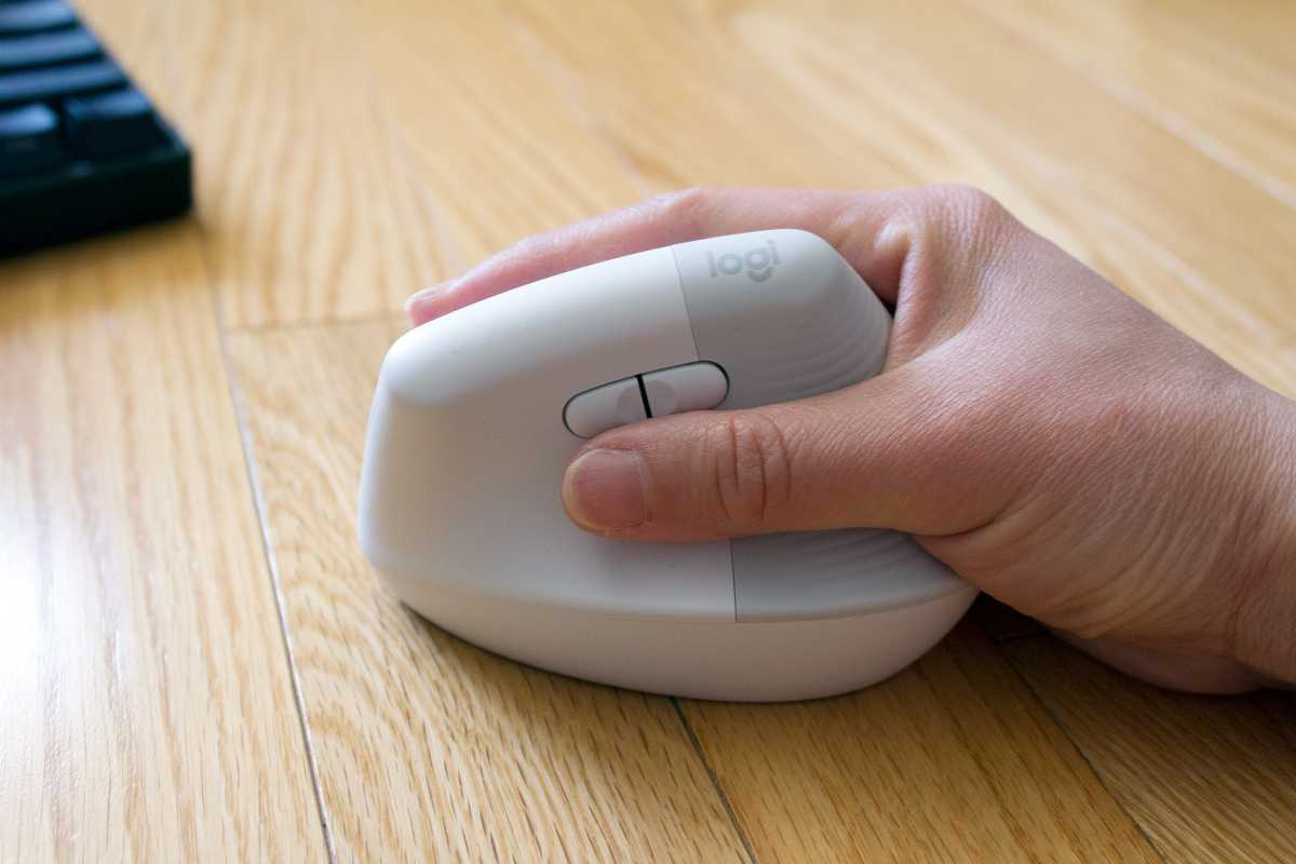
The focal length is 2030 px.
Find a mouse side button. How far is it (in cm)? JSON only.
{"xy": [685, 389], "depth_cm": 34.2}
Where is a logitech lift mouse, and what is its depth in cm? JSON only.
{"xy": [608, 375], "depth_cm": 33.9}
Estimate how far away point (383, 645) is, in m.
0.36
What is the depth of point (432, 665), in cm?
36.1
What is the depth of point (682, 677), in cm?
35.5
